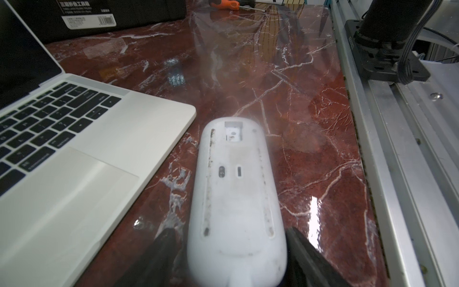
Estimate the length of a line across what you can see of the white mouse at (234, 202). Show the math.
True size ≈ 5.1 cm
Opposite edges: (192, 202), (278, 202)
Apparent size = 278 − 192 = 86 px
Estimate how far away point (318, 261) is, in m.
0.066
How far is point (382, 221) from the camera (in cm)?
10.8
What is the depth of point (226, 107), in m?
0.184
